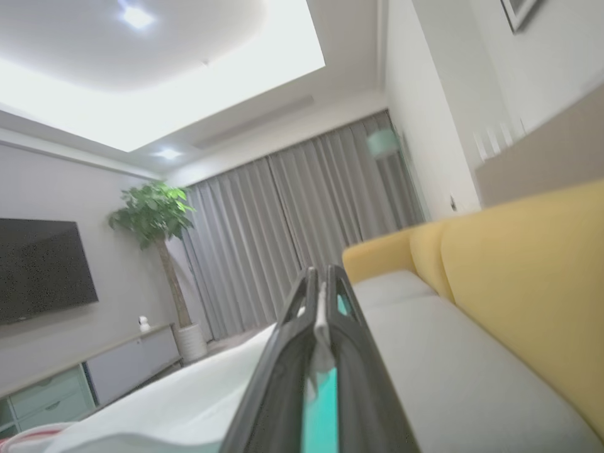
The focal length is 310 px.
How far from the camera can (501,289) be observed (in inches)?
30.08

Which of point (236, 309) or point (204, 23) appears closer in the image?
point (204, 23)

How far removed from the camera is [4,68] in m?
2.28

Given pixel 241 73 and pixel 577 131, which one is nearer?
pixel 577 131

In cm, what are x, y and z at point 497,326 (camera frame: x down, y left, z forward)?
(29.4, -57.7, 85.6)

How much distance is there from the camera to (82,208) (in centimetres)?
297.1

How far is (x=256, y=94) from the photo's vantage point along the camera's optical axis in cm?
318.4

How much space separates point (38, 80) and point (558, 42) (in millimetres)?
3276

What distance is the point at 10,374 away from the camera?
6.179ft

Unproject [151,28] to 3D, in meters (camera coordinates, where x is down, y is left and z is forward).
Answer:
(-1.388, 1.052, 2.312)

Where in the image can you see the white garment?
(187, 402)

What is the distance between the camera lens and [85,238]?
113.20 inches

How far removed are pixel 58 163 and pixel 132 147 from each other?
2.295 ft

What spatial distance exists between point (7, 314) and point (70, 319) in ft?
1.58

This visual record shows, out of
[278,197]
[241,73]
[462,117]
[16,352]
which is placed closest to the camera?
[462,117]

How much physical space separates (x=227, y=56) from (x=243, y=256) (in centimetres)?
221.9

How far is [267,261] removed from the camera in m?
3.95

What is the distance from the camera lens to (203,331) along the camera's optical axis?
153.52 inches
